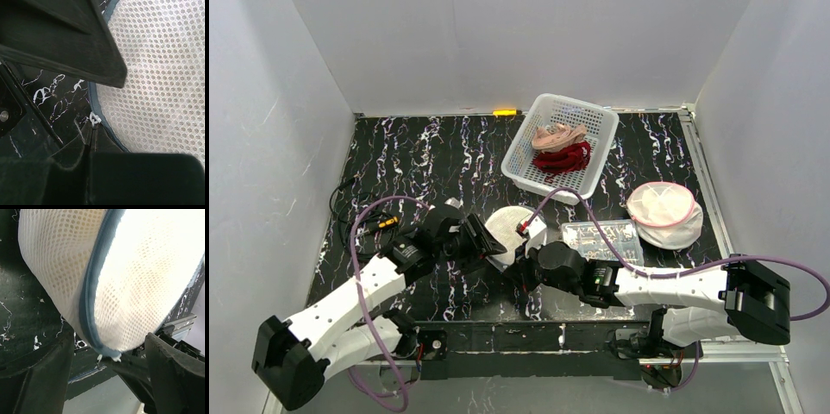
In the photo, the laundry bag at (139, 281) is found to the right of the gripper.
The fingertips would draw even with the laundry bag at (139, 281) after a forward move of 1.8 inches.
